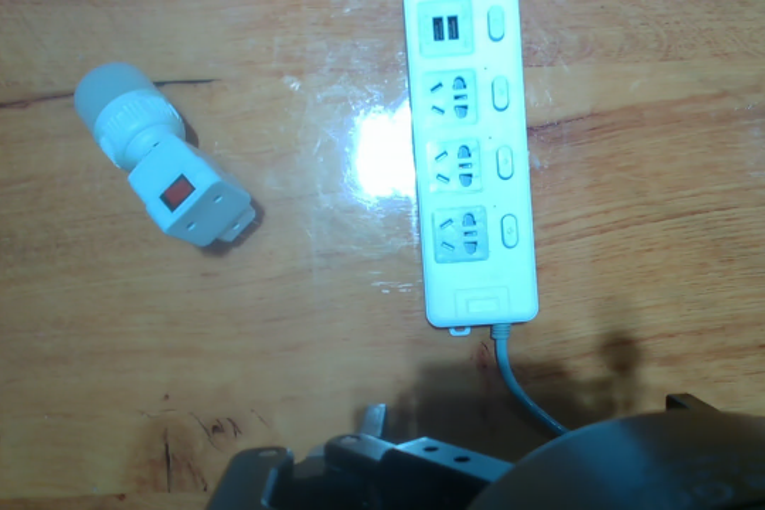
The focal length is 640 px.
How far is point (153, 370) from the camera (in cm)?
42.8
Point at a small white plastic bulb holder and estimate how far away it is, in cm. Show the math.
Pixel: (196, 199)
Endpoints: (86, 74), (230, 242)
Size in the image = √((230 − 86)² + (242 − 74)²) = 221 px
Real size ≈ 12.8 cm
Distance = focal length × real size / size in the image = 640 × 12.8 / 221 = 37.1 cm
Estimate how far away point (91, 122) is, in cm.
37.8
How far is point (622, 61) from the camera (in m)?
0.422
